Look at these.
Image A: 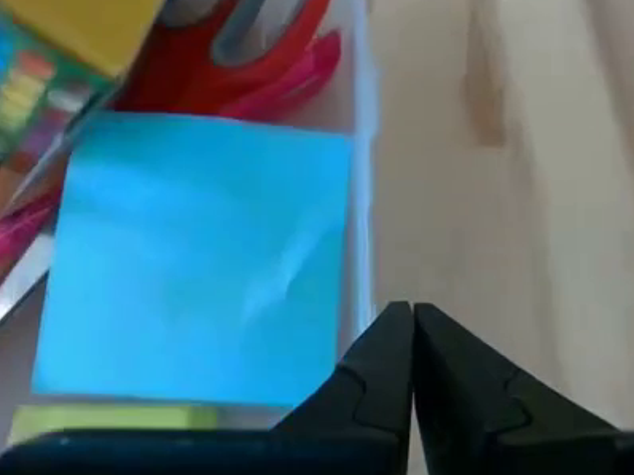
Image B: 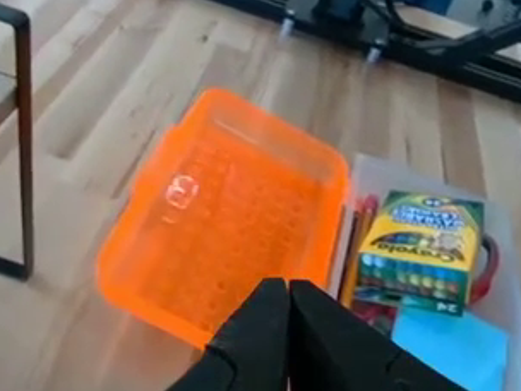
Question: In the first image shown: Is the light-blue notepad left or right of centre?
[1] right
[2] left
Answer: 2

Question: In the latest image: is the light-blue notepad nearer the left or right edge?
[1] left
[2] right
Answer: 2

